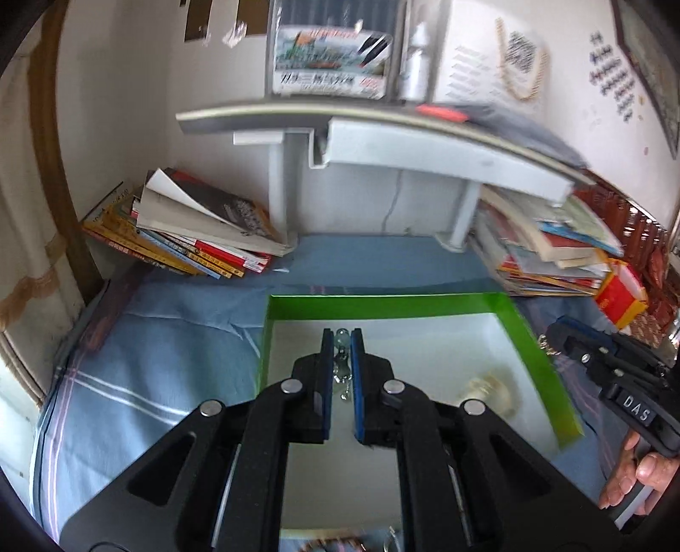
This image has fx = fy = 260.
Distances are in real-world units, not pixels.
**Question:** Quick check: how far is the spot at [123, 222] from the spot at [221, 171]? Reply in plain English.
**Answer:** Just about 7.7 in.

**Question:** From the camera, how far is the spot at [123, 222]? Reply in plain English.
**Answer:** It's 10.8 in away.

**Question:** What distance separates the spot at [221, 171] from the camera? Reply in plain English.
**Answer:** 15.9 in, roughly.

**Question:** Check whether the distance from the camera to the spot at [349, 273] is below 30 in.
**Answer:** yes

